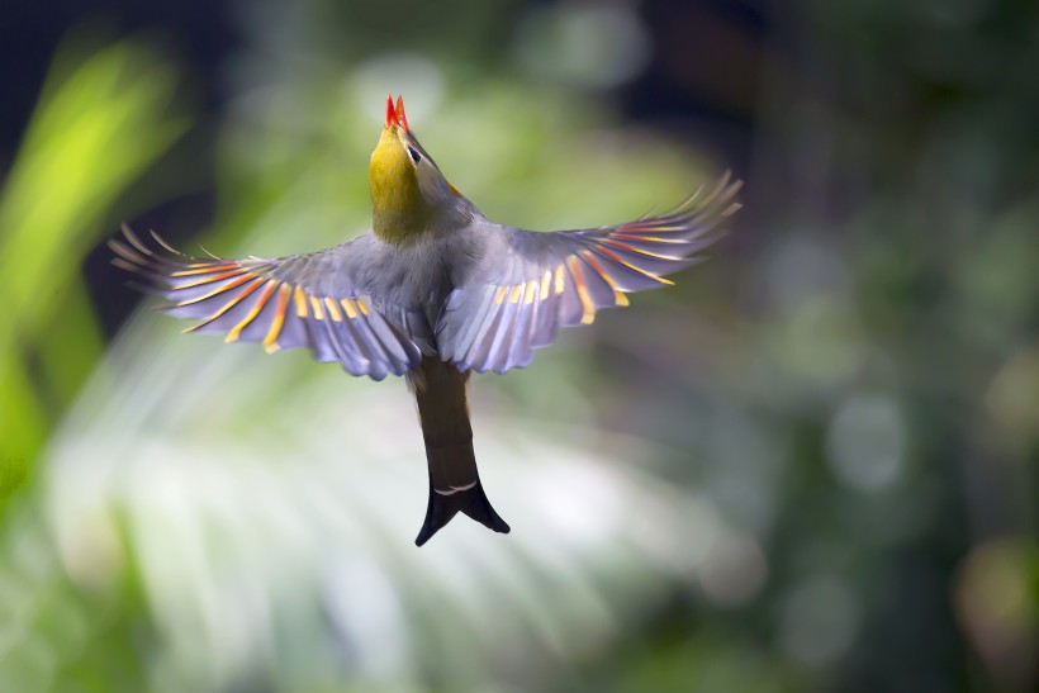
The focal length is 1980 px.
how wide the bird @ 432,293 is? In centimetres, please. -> 18.0cm
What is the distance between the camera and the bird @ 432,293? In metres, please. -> 0.629m
